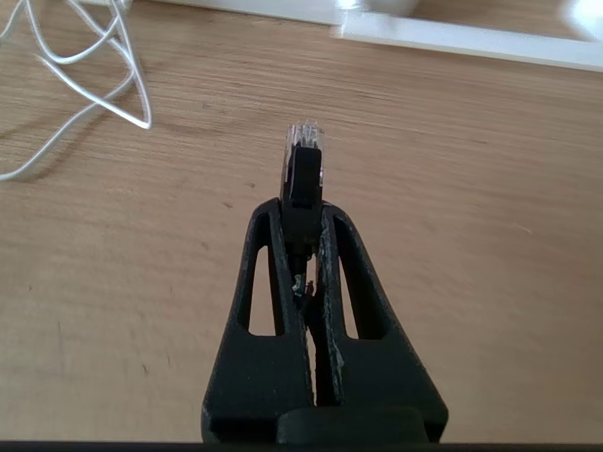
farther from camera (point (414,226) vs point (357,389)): Point (414,226).
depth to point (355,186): 22.5 centimeters.
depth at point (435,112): 24.6 centimeters.
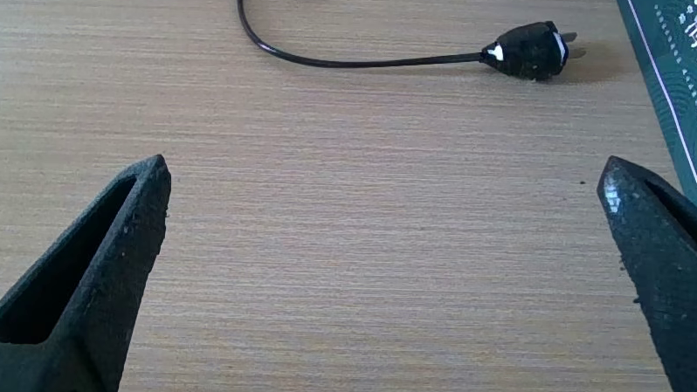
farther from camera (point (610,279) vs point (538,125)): Point (538,125).
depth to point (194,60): 34.6 centimeters.
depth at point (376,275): 28.4 centimeters.
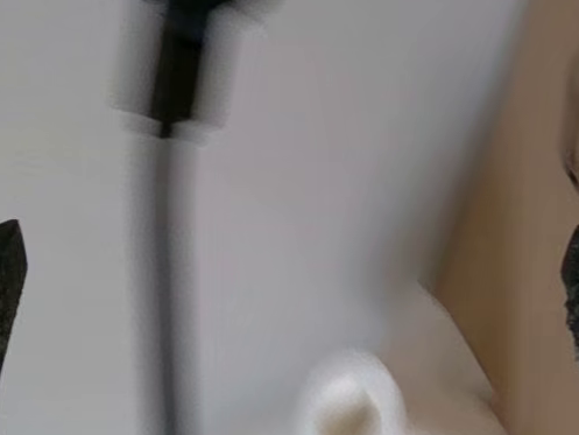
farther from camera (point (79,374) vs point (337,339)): Point (337,339).
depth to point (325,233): 49.3 centimeters.
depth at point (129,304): 41.0 centimeters.
